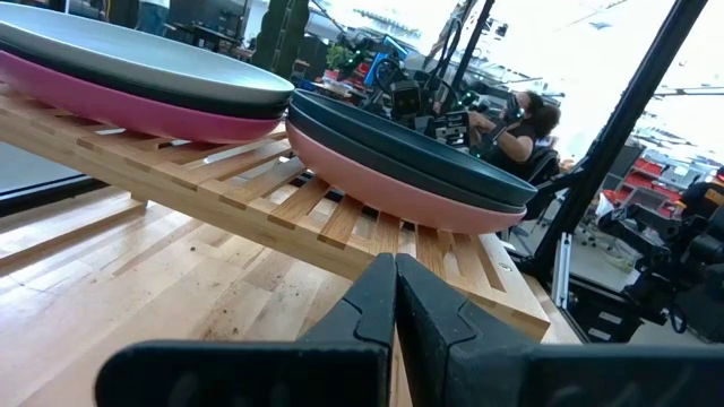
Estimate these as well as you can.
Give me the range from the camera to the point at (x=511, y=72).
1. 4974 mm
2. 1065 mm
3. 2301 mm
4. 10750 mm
1
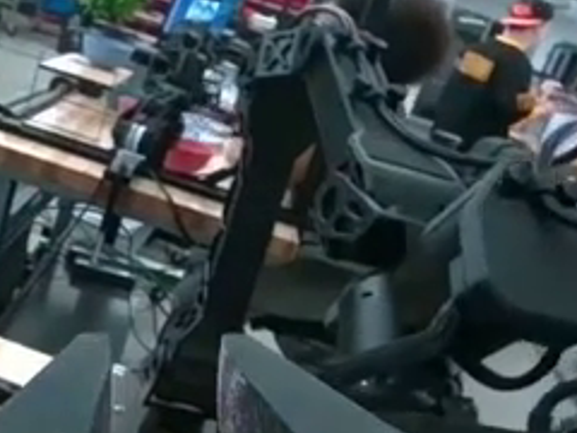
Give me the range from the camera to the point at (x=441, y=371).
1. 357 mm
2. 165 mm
1
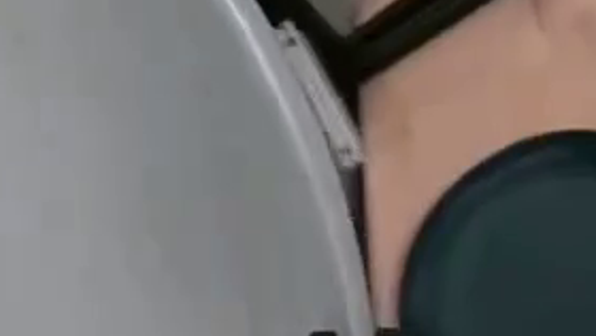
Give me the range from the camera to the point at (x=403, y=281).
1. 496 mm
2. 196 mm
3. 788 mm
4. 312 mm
1
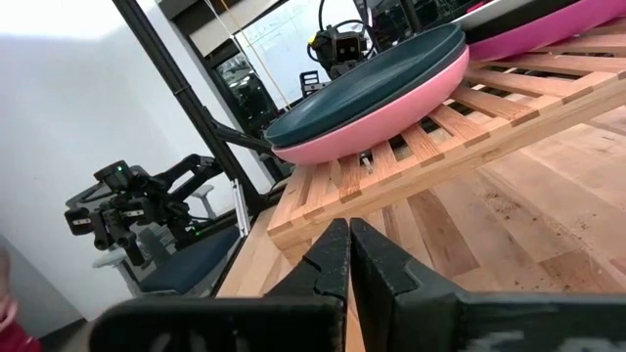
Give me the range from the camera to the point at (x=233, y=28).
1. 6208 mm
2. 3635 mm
2
